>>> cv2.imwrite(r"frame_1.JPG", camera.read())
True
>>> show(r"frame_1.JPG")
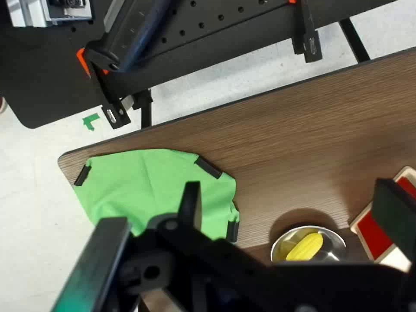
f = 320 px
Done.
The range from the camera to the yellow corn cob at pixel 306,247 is 0.558 m.
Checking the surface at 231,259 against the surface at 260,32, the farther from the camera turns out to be the surface at 260,32.
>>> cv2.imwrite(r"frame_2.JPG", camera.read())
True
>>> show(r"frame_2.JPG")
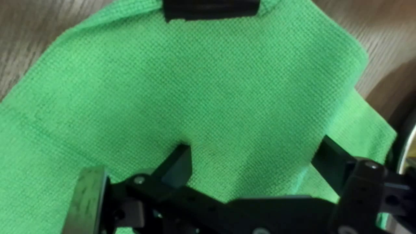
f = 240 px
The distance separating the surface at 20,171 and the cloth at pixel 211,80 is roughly 0.117 m.
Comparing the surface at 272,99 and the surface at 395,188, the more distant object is the surface at 272,99.
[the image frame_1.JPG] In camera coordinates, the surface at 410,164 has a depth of 0.483 m.
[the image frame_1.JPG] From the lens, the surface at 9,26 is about 0.441 m away.
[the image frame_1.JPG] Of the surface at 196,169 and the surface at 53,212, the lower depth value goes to the surface at 196,169.
